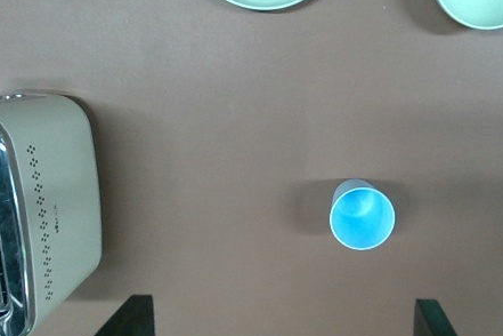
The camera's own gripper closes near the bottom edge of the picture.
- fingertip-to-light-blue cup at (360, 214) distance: 43 cm
